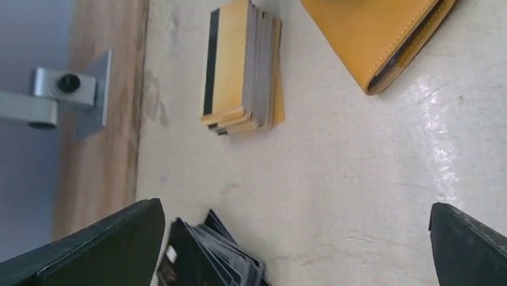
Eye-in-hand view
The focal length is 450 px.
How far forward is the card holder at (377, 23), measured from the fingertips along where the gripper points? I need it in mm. about 139 mm
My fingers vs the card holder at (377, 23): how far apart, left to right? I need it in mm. right 42 mm
